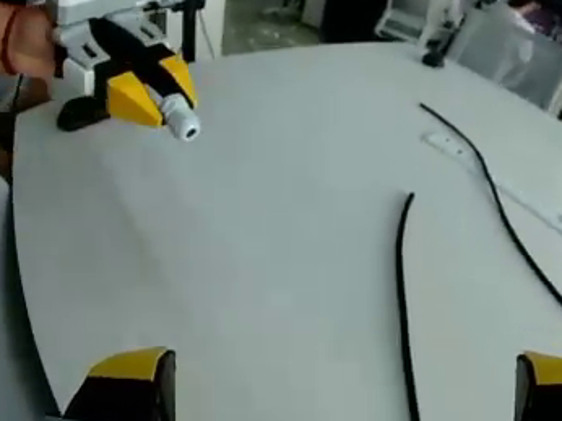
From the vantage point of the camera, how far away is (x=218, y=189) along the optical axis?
37.5cm

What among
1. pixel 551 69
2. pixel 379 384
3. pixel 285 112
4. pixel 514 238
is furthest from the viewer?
pixel 551 69

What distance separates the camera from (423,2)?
2.224 m

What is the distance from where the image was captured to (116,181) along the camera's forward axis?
0.368 metres

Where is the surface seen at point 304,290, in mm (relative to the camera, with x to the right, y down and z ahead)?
(19, 68, 288)

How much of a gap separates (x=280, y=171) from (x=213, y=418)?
0.284m

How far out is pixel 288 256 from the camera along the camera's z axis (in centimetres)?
31.6

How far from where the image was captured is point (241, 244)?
320 millimetres

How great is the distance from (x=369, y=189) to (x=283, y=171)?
105mm

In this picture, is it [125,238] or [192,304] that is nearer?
[192,304]

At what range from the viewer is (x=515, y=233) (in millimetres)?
363

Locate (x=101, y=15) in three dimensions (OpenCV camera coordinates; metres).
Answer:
(-0.155, -0.154, 0.222)

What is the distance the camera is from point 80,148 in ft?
1.335

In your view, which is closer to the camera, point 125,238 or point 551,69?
point 125,238

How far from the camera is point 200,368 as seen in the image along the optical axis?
228 millimetres

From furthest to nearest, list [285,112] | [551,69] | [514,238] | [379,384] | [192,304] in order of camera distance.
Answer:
[551,69] > [285,112] > [514,238] > [192,304] > [379,384]

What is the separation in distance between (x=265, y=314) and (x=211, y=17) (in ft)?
6.500

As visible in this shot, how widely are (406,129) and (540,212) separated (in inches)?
10.11

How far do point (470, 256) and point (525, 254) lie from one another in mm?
84

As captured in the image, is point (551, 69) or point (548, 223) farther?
point (551, 69)

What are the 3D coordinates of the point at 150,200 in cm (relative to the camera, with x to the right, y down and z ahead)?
(-14.1, -0.9, 35.2)

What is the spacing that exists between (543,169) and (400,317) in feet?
1.565

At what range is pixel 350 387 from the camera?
224 millimetres
